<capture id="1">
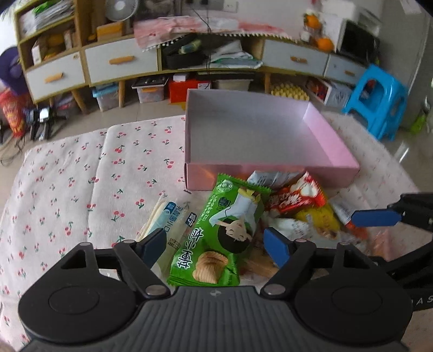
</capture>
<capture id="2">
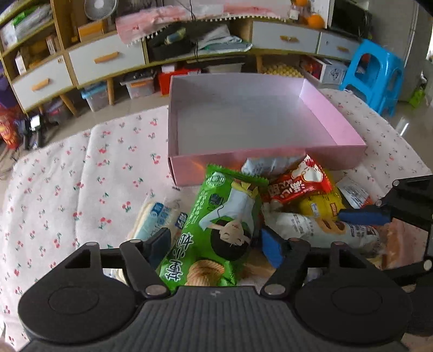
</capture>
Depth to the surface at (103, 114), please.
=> 89.2 centimeters.
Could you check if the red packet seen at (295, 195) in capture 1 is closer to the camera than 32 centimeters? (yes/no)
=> Yes.
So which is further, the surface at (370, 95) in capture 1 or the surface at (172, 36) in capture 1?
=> The surface at (370, 95) in capture 1.
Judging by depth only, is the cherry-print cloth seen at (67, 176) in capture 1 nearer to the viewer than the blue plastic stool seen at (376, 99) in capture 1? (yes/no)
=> Yes.
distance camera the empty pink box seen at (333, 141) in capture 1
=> 29.8 centimeters.
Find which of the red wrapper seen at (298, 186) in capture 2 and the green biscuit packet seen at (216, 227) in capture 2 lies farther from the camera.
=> The red wrapper.
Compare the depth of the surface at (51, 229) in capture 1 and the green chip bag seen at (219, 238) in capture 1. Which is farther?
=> The surface at (51, 229) in capture 1.
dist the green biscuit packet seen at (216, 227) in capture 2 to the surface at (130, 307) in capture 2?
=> 8.8 centimeters.
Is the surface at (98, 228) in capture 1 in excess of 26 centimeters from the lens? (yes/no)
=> No.
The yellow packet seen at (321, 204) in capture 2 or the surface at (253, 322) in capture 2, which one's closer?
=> The surface at (253, 322) in capture 2.
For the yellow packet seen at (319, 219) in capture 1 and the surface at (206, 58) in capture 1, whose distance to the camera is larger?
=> The surface at (206, 58) in capture 1.
